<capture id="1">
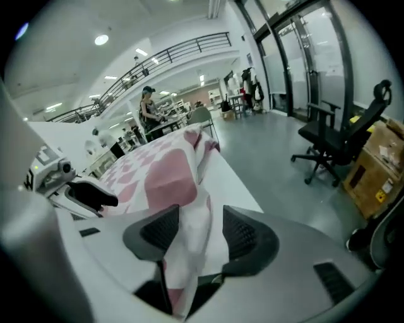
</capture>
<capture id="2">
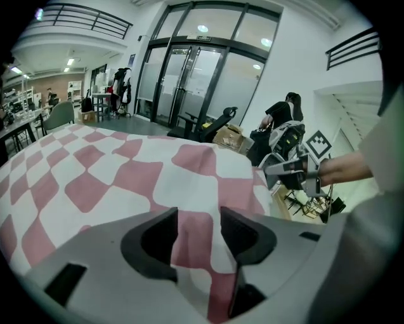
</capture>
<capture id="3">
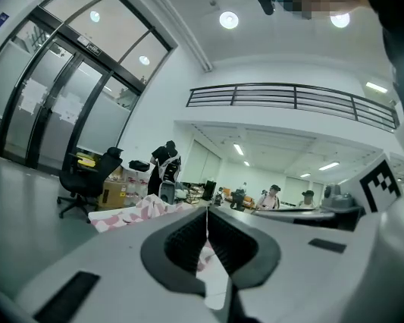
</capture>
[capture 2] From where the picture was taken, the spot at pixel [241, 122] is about 84.0 inches away.
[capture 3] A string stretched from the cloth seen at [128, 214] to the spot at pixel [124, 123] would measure 109.2 inches.
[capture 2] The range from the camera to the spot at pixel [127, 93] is 81.1 inches.
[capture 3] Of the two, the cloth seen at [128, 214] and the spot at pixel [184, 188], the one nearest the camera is the cloth seen at [128, 214].
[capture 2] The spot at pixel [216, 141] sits 63.1 inches from the camera.
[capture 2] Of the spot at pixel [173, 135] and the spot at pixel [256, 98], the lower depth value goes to the spot at pixel [173, 135].
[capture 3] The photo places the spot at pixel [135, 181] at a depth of 93.4 inches.
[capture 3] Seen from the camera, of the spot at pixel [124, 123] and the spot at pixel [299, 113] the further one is the spot at pixel [124, 123].
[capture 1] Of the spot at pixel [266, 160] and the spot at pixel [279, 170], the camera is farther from the spot at pixel [266, 160].
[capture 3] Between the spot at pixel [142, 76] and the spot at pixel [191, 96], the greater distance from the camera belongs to the spot at pixel [191, 96].
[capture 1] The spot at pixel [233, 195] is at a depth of 5.3 inches.
